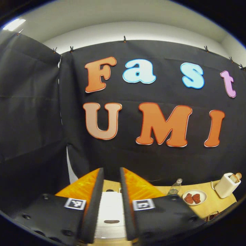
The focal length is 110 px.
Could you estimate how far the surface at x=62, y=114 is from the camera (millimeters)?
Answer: 959
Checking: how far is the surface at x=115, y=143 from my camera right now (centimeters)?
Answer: 82.6
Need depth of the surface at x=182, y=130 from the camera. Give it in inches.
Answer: 25.5
